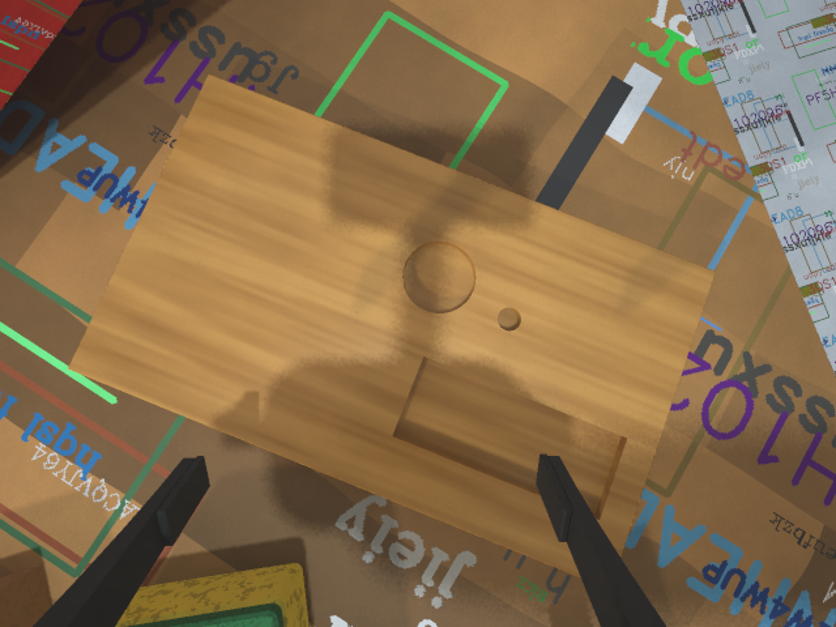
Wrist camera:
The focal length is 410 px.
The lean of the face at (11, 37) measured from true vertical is 0°.
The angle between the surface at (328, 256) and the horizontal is 0°.
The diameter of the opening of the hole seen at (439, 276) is 1 inch.
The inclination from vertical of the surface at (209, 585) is 0°.
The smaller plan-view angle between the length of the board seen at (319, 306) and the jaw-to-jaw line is 22°.
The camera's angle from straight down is 5°.
